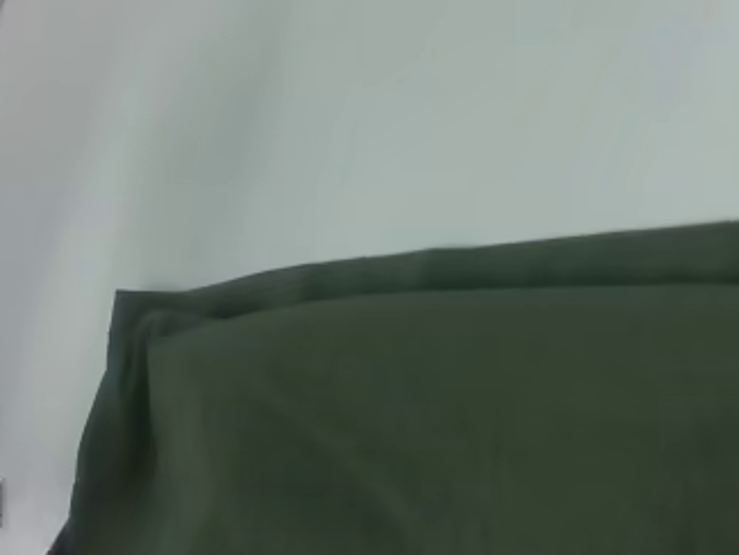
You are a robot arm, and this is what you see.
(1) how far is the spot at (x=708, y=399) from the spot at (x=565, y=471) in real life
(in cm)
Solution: 4.8 cm
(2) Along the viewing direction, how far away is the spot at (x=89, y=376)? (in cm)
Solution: 61.4 cm
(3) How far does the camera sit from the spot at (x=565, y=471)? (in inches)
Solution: 13.7 in
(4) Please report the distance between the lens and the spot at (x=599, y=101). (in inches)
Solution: 15.1 in
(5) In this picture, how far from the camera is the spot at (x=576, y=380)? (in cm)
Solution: 35.3 cm
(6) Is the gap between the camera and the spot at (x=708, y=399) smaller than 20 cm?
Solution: No
